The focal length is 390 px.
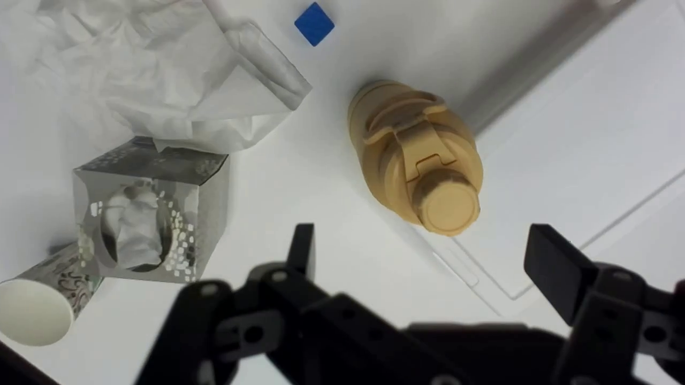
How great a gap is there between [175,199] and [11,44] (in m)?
0.272

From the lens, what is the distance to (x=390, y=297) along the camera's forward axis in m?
0.577

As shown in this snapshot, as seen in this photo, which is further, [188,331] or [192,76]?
[192,76]

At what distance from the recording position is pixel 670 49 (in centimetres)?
35.9

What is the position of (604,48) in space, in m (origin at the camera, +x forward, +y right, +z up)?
(0.355, 0.234, 0.131)

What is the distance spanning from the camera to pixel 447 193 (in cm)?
24.1

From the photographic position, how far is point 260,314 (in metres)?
0.112

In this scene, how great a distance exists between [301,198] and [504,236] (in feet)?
0.819

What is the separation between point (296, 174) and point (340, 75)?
0.134 m

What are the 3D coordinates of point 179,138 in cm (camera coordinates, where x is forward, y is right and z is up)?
(43.5, -18.4, 6.1)

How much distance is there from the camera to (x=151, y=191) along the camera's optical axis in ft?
1.193

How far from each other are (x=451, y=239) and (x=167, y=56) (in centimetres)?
34.4

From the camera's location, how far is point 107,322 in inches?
22.34

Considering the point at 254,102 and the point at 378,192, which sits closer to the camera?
the point at 378,192

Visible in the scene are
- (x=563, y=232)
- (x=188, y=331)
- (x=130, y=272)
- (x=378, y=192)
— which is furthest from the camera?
(x=563, y=232)

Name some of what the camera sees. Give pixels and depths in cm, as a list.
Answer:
- tan cap (448, 207): 24.4 cm

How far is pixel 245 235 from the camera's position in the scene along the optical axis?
52.9 cm

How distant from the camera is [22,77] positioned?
0.443 meters
